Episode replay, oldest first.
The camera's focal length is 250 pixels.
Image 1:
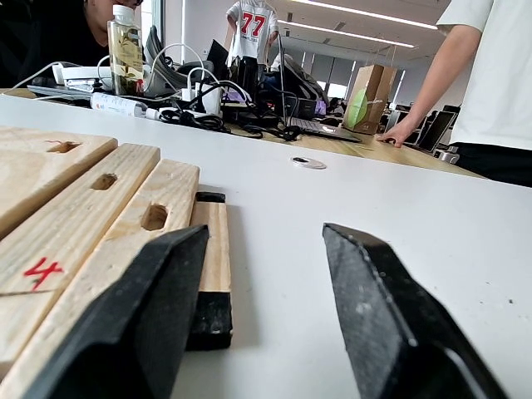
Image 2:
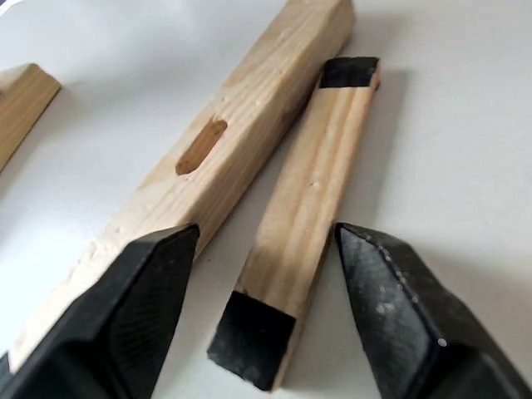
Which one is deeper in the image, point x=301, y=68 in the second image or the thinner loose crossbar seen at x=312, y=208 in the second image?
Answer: Point x=301, y=68 in the second image.
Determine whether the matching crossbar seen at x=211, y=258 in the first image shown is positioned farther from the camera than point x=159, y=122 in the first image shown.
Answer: No.
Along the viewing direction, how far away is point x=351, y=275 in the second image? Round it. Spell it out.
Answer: Eight centimetres.
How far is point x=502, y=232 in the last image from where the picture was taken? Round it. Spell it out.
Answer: Eight centimetres.
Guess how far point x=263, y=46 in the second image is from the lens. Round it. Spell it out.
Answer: Thirteen centimetres.
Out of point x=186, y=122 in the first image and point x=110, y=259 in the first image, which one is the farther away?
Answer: Point x=186, y=122 in the first image.
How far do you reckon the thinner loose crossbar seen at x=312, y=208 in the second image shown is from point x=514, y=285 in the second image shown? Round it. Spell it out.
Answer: Six centimetres.
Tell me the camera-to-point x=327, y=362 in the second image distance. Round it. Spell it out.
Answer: Eight centimetres.
